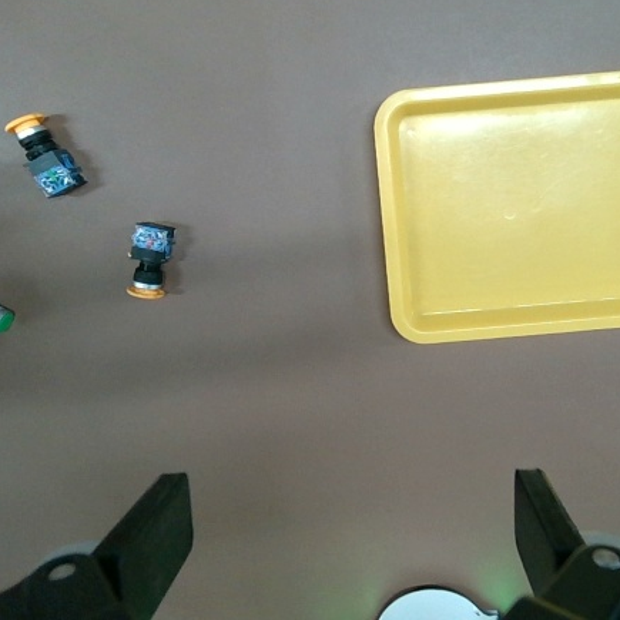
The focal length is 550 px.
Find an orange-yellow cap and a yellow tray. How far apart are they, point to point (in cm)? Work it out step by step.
Orange-yellow cap: at (33, 120), depth ≈ 54.6 cm
Yellow tray: at (543, 198), depth ≈ 59.0 cm
Difference across the image ≈ 52.6 cm
Depth difference = 59.0 - 54.6 = 4.4 cm
Distance = √(difference across the image² + depth difference²) = √(52.6² + 4.4²) = 52.8 cm
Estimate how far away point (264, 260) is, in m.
0.60
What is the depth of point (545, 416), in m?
0.65
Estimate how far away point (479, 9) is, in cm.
54.8
